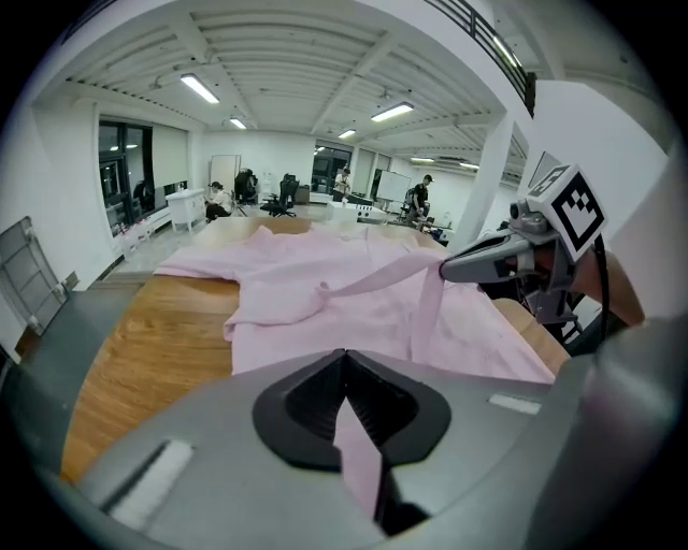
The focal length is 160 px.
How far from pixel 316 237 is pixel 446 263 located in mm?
376

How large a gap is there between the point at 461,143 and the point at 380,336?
5.239 metres

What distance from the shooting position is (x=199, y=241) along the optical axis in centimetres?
38.2

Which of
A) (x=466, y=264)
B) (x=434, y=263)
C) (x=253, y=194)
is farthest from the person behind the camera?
(x=253, y=194)

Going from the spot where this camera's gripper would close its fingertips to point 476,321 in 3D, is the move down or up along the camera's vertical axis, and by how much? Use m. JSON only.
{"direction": "down", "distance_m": 0.050}

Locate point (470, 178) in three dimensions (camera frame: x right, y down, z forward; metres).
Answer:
(4.175, -3.035, 4.026)

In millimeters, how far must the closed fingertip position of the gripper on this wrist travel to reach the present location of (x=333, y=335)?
107

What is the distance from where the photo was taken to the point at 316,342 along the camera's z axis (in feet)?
0.643

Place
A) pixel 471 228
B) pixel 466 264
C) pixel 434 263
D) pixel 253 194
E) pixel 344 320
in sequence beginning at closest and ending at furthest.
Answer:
pixel 466 264 → pixel 434 263 → pixel 344 320 → pixel 471 228 → pixel 253 194

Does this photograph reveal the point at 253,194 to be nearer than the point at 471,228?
No

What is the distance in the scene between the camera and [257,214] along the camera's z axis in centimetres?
405.9

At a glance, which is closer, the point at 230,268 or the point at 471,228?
the point at 230,268

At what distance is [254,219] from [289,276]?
0.445 meters

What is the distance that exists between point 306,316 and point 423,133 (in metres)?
5.189

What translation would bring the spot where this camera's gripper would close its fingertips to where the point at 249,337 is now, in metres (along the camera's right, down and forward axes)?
(-0.117, 0.025, 0.061)

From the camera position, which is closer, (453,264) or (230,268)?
(453,264)

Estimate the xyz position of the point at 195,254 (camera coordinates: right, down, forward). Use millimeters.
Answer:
(-351, -43, 309)

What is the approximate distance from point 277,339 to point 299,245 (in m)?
0.285

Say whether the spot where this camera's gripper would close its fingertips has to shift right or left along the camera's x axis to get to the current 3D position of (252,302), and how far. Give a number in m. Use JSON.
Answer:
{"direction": "left", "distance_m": 0.141}

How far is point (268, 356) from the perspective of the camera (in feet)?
0.525

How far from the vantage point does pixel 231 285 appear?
263 mm

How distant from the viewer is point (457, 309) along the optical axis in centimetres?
29.6

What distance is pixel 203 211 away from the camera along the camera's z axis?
3255 mm

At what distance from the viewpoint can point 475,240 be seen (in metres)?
1.787

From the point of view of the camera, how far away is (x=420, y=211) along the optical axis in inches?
138.49

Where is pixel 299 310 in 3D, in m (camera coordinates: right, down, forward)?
(-0.063, 0.058, 0.233)

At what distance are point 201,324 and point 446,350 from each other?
0.363 metres
